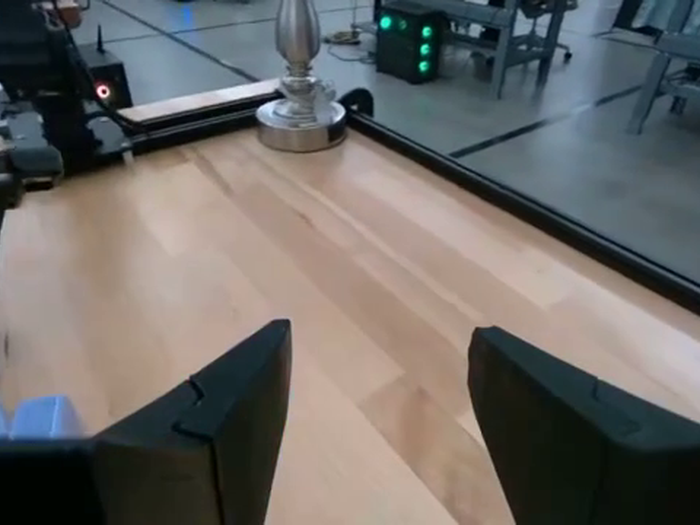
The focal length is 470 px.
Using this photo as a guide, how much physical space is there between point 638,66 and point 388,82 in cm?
218.7

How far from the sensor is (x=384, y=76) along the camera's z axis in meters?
3.693

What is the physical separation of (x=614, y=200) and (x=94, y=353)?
2390mm

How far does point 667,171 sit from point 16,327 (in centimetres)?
290.2

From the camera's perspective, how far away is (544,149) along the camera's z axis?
8.809ft

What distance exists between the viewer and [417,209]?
0.534m

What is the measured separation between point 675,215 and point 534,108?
4.400 feet

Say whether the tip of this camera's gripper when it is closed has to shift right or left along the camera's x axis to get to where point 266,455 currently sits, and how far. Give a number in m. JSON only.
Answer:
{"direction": "left", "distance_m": 0.023}

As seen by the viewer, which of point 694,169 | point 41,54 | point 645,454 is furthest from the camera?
point 694,169

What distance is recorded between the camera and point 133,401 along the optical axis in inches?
12.77

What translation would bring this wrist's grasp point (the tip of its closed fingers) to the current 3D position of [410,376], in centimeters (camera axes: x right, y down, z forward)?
(3.6, 6.6, 23.8)

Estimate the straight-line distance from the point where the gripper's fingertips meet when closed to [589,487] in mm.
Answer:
53

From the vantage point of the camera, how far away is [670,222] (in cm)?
209.4

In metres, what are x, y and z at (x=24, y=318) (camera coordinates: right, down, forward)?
(-0.272, 0.047, 0.386)

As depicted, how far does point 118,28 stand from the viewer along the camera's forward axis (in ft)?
15.461

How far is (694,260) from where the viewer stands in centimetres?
188.5

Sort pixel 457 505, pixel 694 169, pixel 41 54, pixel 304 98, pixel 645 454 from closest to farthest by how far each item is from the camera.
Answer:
1. pixel 645 454
2. pixel 457 505
3. pixel 41 54
4. pixel 304 98
5. pixel 694 169

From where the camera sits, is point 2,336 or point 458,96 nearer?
point 2,336

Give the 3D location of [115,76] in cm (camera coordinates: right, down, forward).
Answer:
(-112.1, -89.0, 222.3)

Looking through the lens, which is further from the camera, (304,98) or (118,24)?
(118,24)

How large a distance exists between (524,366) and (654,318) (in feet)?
1.285

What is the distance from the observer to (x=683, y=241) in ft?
6.508

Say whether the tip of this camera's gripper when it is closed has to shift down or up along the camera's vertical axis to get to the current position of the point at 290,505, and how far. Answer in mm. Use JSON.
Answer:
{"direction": "down", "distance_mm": 122}

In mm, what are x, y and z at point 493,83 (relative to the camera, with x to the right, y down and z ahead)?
(1009, -1259, 3342)

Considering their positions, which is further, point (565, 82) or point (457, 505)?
point (565, 82)

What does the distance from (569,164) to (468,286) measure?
2.423 meters

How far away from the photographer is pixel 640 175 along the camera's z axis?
8.003ft
